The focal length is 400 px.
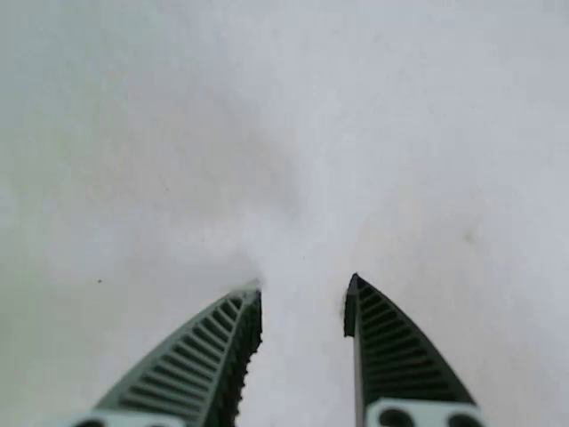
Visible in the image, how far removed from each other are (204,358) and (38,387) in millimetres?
91

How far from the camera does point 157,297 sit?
0.149 metres

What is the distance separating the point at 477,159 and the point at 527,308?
0.219 feet

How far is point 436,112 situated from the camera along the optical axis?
6.34 inches

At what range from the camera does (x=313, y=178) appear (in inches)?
6.13

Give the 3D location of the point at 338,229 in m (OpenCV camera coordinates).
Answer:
(0.021, 0.005, 0.158)

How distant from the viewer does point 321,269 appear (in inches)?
6.21

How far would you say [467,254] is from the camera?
0.166m

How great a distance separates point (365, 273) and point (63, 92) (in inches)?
5.11

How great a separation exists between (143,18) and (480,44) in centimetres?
13.0

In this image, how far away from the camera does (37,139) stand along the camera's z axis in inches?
5.56

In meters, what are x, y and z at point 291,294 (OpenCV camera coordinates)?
(0.002, 0.030, 0.157)

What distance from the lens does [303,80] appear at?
15.3 cm

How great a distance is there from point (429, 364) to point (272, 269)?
7.4 centimetres

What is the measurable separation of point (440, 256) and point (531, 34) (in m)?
0.099

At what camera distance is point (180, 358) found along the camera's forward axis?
0.094 meters

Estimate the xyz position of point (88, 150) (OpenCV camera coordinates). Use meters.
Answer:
(-0.070, -0.023, 0.144)

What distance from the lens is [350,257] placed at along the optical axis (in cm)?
15.9
